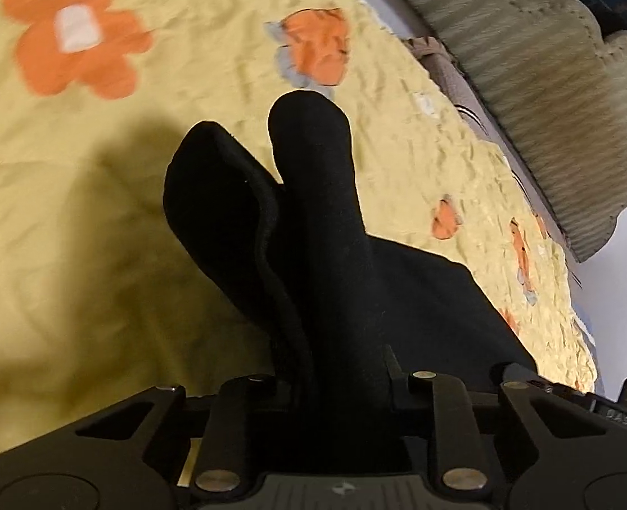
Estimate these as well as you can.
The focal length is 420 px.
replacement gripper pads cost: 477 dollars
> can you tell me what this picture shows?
a black gripper is holding a folded piece of black cloth over a yellow fabric with orange prints on it.
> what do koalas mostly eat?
koalas mostly eat eucalyptus leaves.
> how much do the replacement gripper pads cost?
477 dollars
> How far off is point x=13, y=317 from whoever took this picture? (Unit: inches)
Roughly 4.7 inches
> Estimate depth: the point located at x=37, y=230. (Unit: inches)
Roughly 5.4 inches
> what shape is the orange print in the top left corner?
a flower with rounded petals
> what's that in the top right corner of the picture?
it looks like a ribbed, greyish-beige cushion or piece of padded fabric.
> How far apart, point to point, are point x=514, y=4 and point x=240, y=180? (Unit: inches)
Roughly 54.2 inches
